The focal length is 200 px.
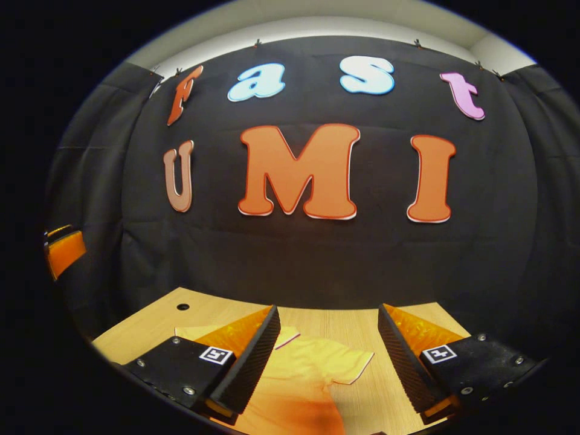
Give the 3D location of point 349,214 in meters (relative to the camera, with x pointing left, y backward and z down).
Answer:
(-0.161, -0.510, -0.009)

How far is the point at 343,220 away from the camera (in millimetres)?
518

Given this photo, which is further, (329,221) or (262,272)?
(262,272)

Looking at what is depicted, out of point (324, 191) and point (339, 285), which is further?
point (339, 285)

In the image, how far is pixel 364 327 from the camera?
0.466 m

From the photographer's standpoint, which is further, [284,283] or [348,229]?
[284,283]

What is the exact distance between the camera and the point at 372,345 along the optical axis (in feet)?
1.230

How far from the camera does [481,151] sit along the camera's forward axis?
0.369 meters

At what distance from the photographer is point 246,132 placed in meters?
0.528

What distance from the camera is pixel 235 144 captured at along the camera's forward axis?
0.545m

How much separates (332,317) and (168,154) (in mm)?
906

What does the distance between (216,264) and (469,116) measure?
1100 mm

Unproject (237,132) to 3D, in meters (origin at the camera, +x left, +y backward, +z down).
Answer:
(0.176, -0.538, -0.296)

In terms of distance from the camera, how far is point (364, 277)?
21.46 inches

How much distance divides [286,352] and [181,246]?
22.53 inches

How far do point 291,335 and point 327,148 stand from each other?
597mm

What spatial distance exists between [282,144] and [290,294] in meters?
0.537

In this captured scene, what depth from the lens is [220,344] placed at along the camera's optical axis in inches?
3.11

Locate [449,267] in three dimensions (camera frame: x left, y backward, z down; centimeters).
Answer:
(-53.0, -47.2, 19.3)

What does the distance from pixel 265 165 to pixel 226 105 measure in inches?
12.39

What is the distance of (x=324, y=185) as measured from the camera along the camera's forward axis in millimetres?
509
